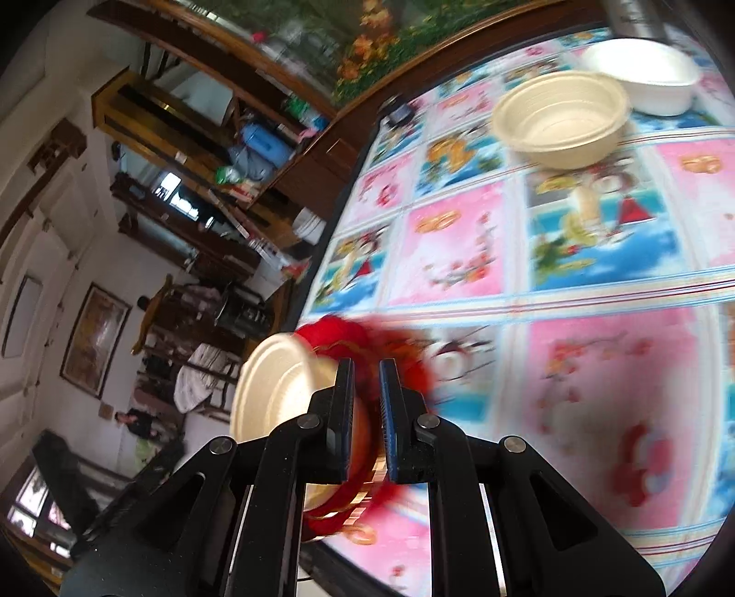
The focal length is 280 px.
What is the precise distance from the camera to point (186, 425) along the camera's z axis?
321.5 centimetres

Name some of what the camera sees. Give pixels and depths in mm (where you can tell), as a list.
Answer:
- cream bowl [561, 120]: 197 mm
- white bowl [643, 74]
- table [574, 368]: 127 mm

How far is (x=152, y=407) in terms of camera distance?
303.8 centimetres

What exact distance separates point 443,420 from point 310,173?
63.02 inches

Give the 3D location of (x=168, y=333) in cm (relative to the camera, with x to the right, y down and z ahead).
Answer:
(-87.5, 15.1, 104.5)

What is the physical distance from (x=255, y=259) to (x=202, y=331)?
258.0 cm

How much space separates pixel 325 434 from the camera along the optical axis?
7.7cm

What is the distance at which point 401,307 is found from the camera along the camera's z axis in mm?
259

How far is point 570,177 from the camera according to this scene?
0.175 metres

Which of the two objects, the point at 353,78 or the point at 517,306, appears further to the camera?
the point at 353,78

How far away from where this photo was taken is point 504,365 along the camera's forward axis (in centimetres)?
16.3

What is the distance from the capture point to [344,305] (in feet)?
1.078

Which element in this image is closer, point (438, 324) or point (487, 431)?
point (487, 431)

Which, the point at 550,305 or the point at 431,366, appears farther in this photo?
the point at 431,366

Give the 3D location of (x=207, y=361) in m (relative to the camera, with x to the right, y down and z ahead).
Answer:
(-0.843, 0.331, 1.340)

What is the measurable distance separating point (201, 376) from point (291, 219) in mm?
1348

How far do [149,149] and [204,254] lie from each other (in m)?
1.941

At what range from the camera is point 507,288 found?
18.7 cm
